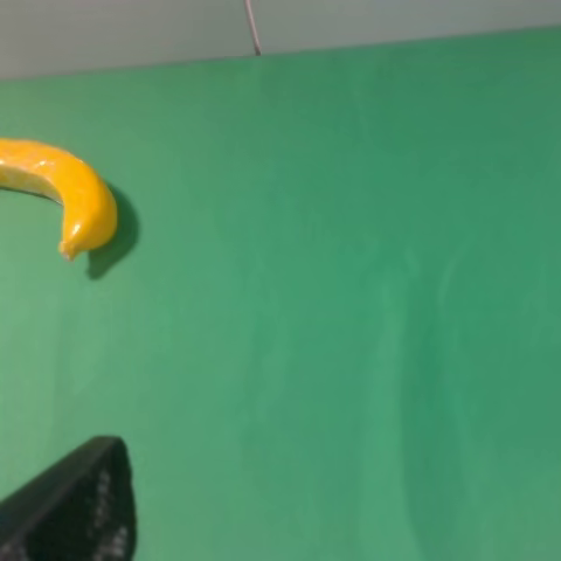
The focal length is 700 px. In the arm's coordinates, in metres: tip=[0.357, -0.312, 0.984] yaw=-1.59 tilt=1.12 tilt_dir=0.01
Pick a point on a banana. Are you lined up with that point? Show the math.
Banana: pixel (63, 199)
Spot straight below the gripper: below the image
Error right in the image: about -0.221 m
Error up in the image: about 0.306 m
Image right, in the arm's axes = (cos(yaw), sin(yaw)) = (cos(-1.59), sin(-1.59)) = (-0.019, -1.000)
Image up, in the arm's axes = (-sin(yaw), cos(yaw)) = (1.000, -0.019)
Move = error right * image right + error up * image up = -0.221 * (-0.019, -1.000) + 0.306 * (1.000, -0.019) = (0.310, 0.215) m
New position = tip + move = (0.357, -0.312) + (0.310, 0.215) = (0.667, -0.097) m
Distance to move = sqrt(0.310^2 + 0.215^2) = 0.377 m
Lined up (within 0.02 m)? 0.377 >= 0.02, so no
